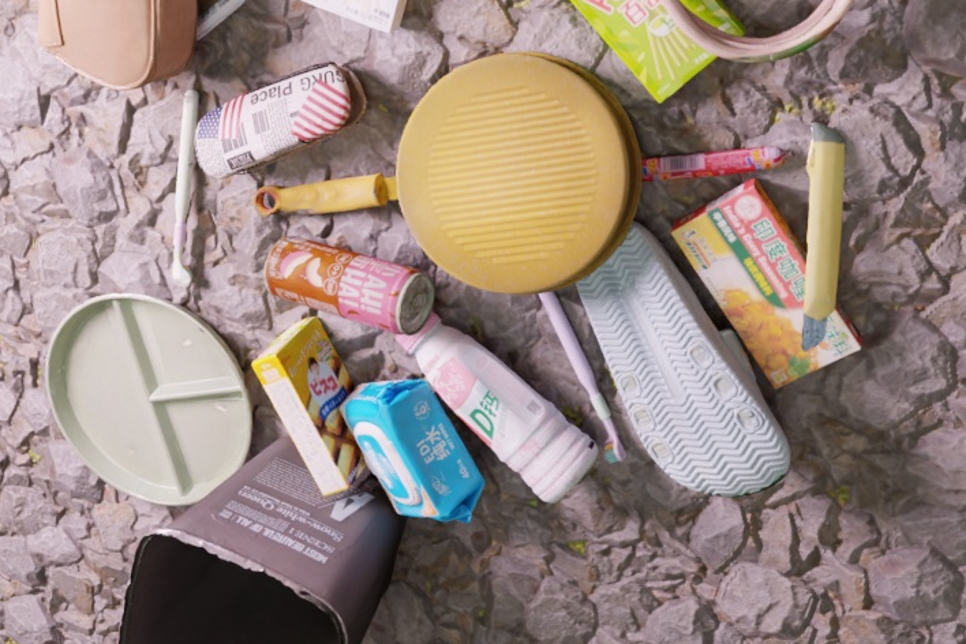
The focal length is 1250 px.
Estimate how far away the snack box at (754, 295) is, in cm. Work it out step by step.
Edges: (710, 202), (820, 370)
Actual size ≈ 15.8 cm
Size in pixels = √((820 − 710)² + (370 − 202)²) = 201 px
Distance = focal length × actual size / size in pixels = 1250 × 15.8 / 201 = 98.3 cm
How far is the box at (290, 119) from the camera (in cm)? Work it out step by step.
Edges: (195, 152), (363, 87)
Actual size ≈ 15.3 cm
Size in pixels = √((363 − 195)² + (152 − 87)²) = 180 px
Distance = focal length × actual size / size in pixels = 1250 × 15.3 / 180 = 106.2 cm
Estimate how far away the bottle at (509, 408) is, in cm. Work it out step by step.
Edges: (420, 328), (580, 482)
Actual size ≈ 19.2 cm
Size in pixels = √((580 − 420)² + (482 − 328)²) = 222 px
Distance = focal length × actual size / size in pixels = 1250 × 19.2 / 222 = 108.1 cm
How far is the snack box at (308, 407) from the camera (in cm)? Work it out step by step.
Edges: (281, 333), (363, 481)
Actual size ≈ 15.3 cm
Size in pixels = √((363 − 281)² + (481 − 333)²) = 169 px
Distance = focal length × actual size / size in pixels = 1250 × 15.3 / 169 = 113.2 cm
